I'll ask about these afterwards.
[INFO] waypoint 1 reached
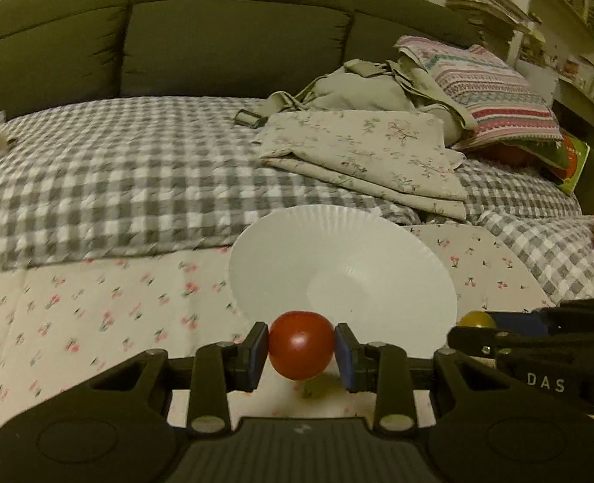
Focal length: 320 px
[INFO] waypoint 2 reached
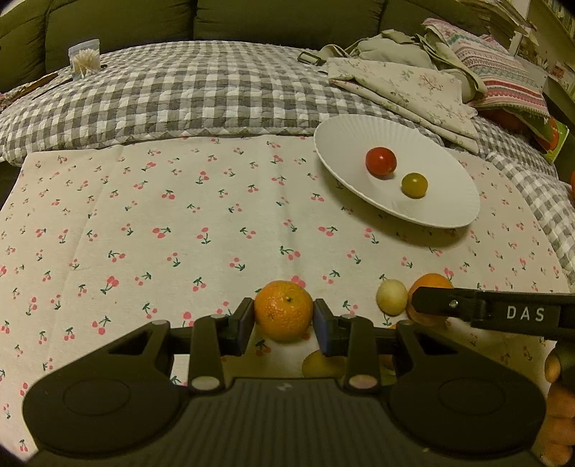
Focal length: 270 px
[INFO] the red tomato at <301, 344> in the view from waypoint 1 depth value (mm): 141
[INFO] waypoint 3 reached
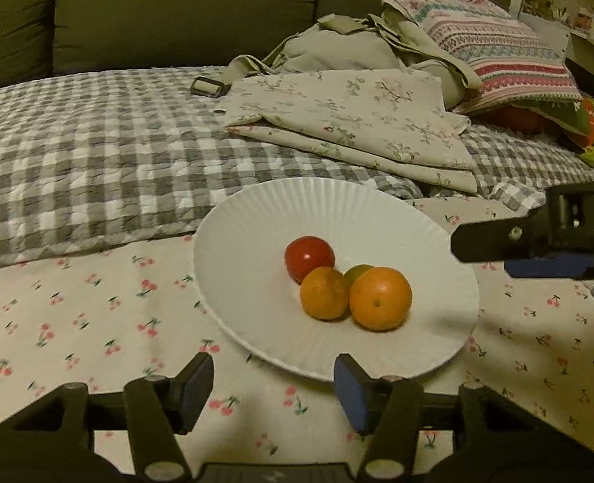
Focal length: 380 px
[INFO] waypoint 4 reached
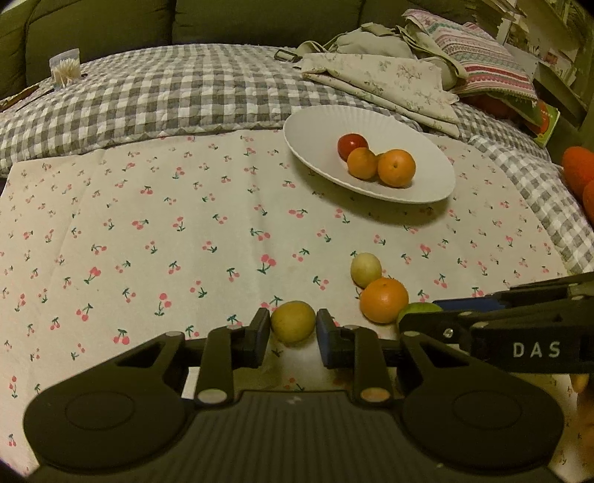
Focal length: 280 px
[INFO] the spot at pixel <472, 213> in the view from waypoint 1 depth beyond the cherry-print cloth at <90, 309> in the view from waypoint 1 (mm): 188
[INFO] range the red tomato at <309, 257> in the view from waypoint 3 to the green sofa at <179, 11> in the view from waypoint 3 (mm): 635
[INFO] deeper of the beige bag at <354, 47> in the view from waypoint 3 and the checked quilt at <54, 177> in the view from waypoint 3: beige bag
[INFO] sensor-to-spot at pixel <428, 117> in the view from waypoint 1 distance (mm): 494
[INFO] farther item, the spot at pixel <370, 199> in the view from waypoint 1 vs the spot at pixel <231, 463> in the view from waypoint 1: spot at pixel <370, 199> in the view from waypoint 1
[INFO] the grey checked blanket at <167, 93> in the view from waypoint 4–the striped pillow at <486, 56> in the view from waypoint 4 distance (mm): 720
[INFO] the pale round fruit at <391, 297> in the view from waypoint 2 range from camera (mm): 186
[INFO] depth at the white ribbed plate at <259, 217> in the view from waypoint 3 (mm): 306
